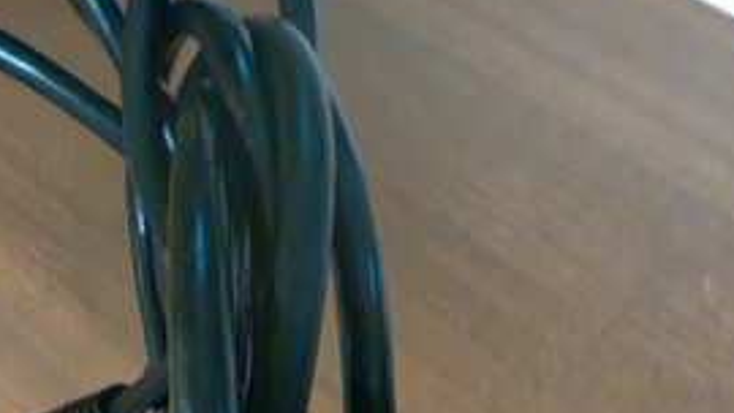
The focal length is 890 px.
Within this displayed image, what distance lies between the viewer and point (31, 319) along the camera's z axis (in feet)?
1.441

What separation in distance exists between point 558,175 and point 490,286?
0.088 m

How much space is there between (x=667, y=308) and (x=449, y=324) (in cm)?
11.4

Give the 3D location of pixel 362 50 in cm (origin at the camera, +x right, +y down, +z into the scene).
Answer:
(-0.5, -9.8, 57.2)

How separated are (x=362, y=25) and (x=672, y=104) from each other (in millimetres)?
195

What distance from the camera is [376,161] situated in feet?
1.710

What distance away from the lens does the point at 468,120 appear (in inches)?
21.46

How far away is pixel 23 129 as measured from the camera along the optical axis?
0.511 metres

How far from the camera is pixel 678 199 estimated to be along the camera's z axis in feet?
1.718

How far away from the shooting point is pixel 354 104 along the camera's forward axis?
545mm

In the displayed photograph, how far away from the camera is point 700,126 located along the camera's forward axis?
55.7 cm

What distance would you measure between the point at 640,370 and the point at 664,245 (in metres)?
0.080

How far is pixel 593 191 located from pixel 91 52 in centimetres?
31.6

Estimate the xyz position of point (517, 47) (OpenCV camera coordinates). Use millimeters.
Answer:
(92, -99, 584)

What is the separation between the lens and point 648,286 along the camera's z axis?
48.7 cm

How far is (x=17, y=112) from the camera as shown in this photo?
0.518 m

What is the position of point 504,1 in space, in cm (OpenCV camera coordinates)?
(8.7, -13.3, 60.8)

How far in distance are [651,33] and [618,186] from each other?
12.9 centimetres
